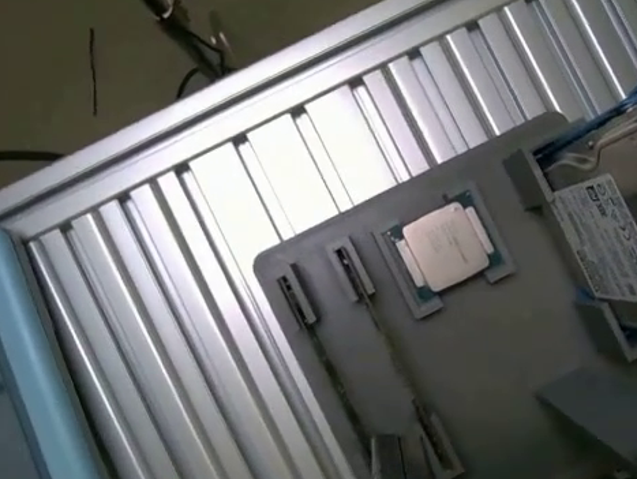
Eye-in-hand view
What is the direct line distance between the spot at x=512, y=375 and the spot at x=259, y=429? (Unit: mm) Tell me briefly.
Around 154 mm, point to point.
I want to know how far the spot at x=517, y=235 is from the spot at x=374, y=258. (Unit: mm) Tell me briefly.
Just about 86 mm.
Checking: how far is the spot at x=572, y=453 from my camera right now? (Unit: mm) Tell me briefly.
Roughly 301 mm from the viewpoint.
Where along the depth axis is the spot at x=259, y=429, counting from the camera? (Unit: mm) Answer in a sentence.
That's 324 mm.
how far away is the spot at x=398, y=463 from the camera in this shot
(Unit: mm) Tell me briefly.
129 mm, roughly.
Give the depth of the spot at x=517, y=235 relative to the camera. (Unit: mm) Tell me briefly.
Maybe 310 mm.
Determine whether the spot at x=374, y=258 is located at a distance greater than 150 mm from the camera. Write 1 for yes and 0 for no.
1
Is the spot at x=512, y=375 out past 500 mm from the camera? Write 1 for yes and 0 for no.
0
